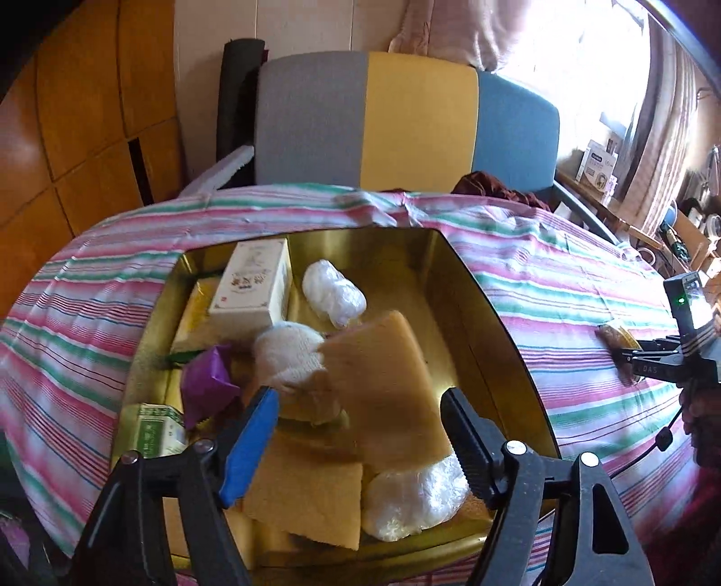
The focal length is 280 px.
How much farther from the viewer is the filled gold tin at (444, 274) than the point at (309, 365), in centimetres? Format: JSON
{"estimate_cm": 10.6}

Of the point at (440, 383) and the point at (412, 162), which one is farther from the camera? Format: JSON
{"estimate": "point at (412, 162)"}

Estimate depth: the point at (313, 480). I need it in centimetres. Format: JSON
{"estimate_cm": 12.5}

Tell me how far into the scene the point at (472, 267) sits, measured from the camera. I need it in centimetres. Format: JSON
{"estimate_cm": 32.3}

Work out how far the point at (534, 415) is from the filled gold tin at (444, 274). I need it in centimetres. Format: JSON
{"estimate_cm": 16.8}

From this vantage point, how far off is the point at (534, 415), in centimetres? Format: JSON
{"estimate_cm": 15.2}

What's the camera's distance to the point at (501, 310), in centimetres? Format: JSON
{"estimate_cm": 27.5}

